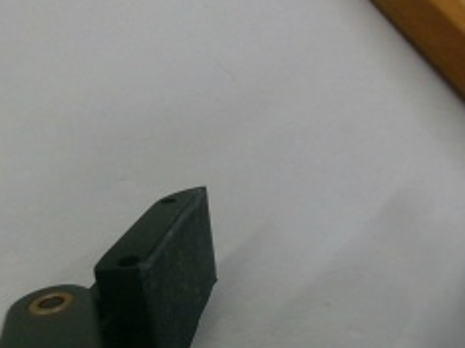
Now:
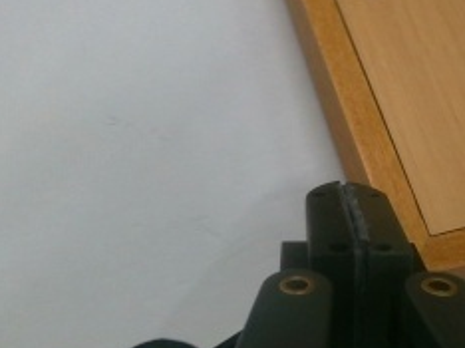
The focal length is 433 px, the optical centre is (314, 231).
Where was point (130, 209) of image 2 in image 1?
[177, 42]
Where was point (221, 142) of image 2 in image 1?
[257, 14]
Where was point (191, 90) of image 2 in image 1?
out of view
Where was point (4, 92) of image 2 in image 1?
out of view
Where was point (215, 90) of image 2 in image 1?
out of view
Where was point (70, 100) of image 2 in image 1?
out of view
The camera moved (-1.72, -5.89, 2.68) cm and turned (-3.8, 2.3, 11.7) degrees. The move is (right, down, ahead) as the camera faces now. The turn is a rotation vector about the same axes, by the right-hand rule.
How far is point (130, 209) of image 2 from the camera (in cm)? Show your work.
Same point in image 1: (177, 42)
Lens distortion: small
Corrected for the turn = (177, 42) rotated by (3.8, -2.3, -11.7) degrees = (113, 39)
Shift in y = 39 - 209 = -170 px
Pixels from centre = 39 - 231 = -192 px
Depth = (focal length · move down - pixels from centre · move ahead) / shift = (433 · (-5.89) - (-192) · 2.68) / (-170) = (-2550.37 - (-514.56)) / (-170) = -2035.81 / (-170) = 12.0 cm
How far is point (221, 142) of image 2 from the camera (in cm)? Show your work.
Same point in image 1: (257, 14)
Lens distortion: small
Corrected for the turn = (257, 14) rotated by (3.8, -2.3, -11.7) degrees = (189, -6)
Shift in y = -6 - 142 = -148 px
Pixels from centre = -6 - 231 = -237 px
Depth = (focal length · move down - pixels from centre · move ahead) / shift = (433 · (-5.89) - (-237) · 2.68) / (-148) = (-2550.37 - (-635.16)) / (-148) = -1915.21 / (-148) = 12.9 cm
